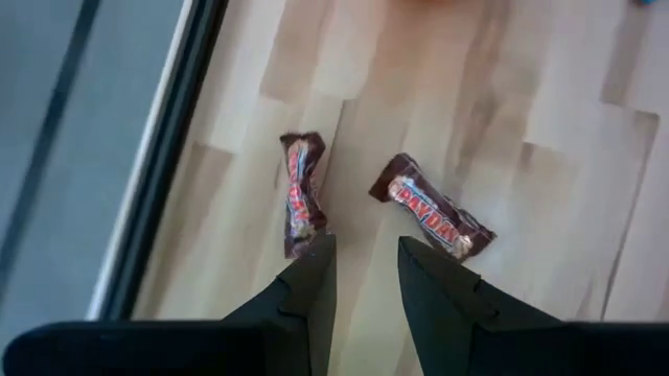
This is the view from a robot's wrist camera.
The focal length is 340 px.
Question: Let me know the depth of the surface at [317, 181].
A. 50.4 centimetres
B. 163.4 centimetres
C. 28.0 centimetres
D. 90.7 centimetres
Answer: C. 28.0 centimetres

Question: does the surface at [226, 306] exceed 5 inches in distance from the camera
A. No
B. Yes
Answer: B. Yes

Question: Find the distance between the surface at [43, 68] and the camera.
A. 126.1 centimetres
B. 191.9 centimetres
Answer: A. 126.1 centimetres

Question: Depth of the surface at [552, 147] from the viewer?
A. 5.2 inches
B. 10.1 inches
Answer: B. 10.1 inches

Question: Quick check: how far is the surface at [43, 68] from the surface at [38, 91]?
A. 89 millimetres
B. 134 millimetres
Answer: A. 89 millimetres

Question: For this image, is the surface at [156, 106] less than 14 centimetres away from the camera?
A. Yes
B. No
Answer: B. No

